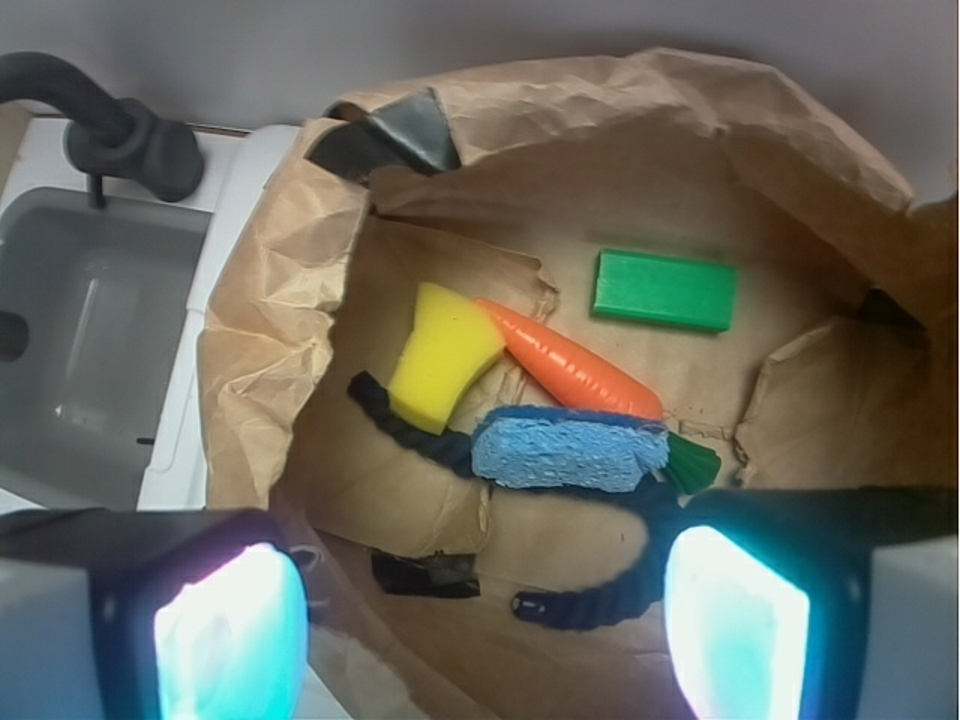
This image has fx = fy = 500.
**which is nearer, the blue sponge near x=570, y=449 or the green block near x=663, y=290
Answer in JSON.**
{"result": "blue sponge"}

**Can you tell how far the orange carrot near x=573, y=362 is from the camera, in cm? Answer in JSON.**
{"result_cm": 21.2}

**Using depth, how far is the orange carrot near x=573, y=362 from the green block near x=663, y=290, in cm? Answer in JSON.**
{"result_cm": 5.4}

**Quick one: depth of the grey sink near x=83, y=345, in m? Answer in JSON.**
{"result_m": 0.339}

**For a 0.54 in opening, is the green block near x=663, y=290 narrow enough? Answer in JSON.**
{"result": false}

